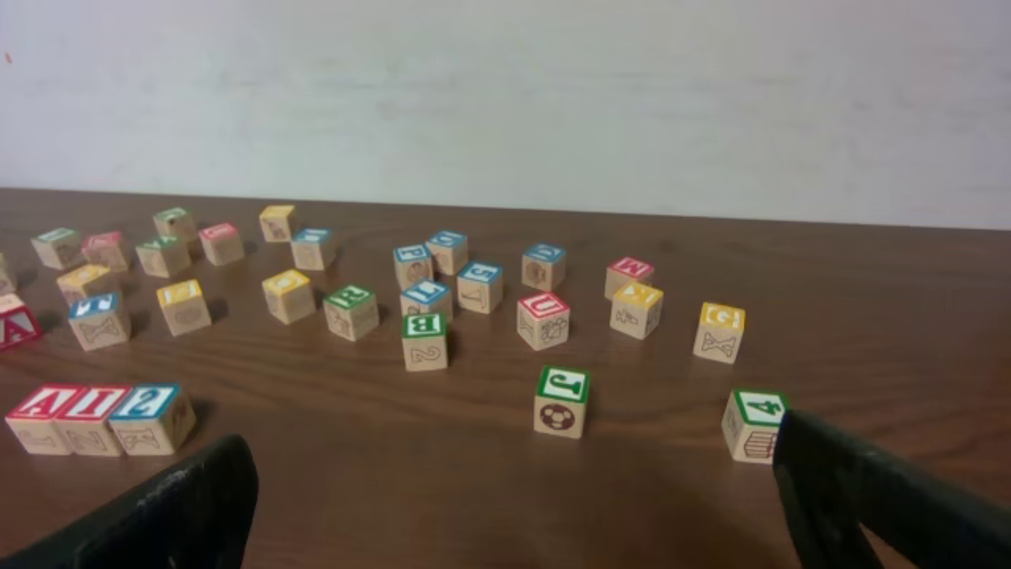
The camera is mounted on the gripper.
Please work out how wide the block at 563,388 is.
0.031 m

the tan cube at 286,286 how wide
0.038 m

